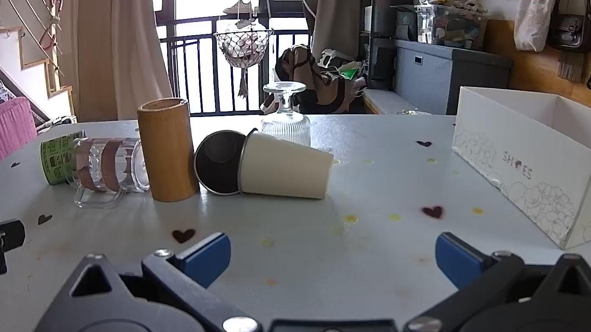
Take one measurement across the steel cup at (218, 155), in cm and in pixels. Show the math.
True span ~ 7.6 cm
Edge pixels: (214, 193), (222, 130)
Span in pixels = sqrt((222 - 214)**2 + (193 - 130)**2) = 64 px
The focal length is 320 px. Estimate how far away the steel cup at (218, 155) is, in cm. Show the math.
Depth = focal length * true span / span in pixels = 320 * 7.6 / 64 = 38.0 cm
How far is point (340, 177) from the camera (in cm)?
42.9
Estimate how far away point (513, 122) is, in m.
0.362
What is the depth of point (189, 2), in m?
2.215
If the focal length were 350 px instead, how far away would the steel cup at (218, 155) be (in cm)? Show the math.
Depth = focal length * true span / span in pixels = 350 * 7.6 / 64 = 41.6 cm
